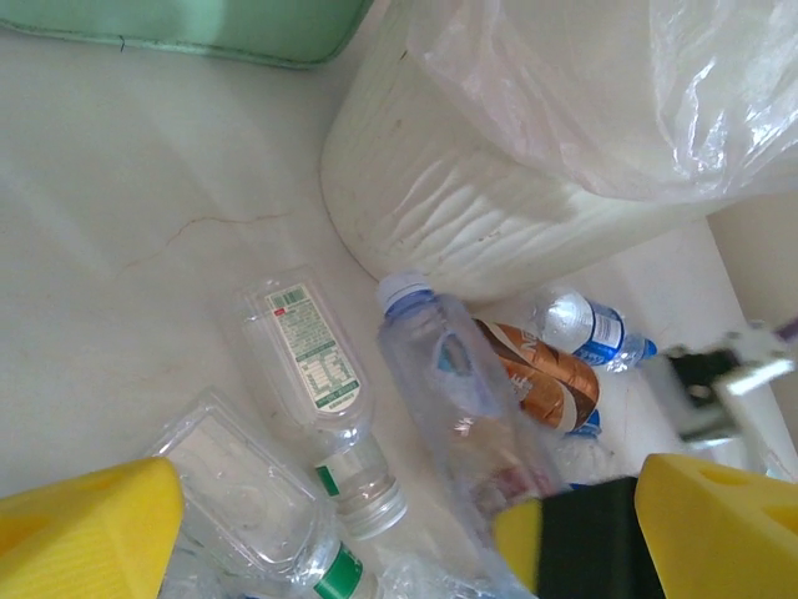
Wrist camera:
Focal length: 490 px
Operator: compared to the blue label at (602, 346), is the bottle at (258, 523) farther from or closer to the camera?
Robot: Closer.
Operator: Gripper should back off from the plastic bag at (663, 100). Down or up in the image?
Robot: Down.
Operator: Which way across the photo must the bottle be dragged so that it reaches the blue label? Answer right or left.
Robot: Right.
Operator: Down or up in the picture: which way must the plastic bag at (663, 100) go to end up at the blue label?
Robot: Down.
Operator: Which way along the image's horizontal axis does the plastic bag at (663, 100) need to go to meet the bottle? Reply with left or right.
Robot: Left.
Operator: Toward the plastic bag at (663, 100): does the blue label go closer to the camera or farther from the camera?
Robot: Closer.
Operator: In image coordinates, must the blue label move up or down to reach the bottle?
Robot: Down.
